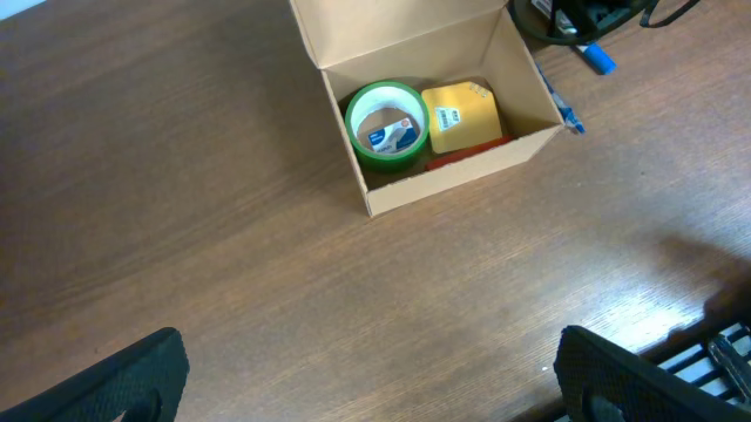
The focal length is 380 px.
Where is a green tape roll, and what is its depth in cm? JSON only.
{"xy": [387, 94], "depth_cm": 42.3}
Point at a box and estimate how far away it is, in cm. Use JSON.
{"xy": [424, 42], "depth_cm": 37.8}
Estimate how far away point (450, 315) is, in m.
0.41
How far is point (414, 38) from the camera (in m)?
0.36
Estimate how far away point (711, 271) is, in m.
0.40
